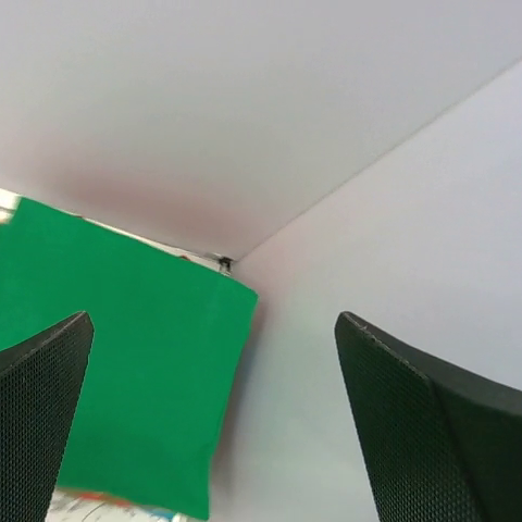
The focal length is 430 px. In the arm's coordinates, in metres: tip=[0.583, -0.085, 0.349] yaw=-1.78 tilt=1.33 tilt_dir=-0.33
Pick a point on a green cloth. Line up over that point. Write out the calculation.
Green cloth: pixel (171, 320)
Going straight down, the gripper lands at: (86, 399)
Offset right in the image ≈ 0.068 m
Offset up in the image ≈ 0.075 m
Image right, in the arm's axes = (cos(yaw), sin(yaw)) = (cos(-1.78), sin(-1.78)) = (-0.208, -0.978)
Image up, in the arm's axes = (-sin(yaw), cos(yaw)) = (0.978, -0.208)
Move = offset right × image right + offset up × image up = 0.068 × (-0.208, -0.978) + 0.075 × (0.978, -0.208) = (0.059, -0.082) m
Target = tip + move = (0.583, -0.085) + (0.059, -0.082) = (0.642, -0.167) m
Length of the move = √(0.059² + (-0.082)²) = 0.101 m
Lined up before moving (within 0.02 m)? 0.101 ≥ 0.02, so no
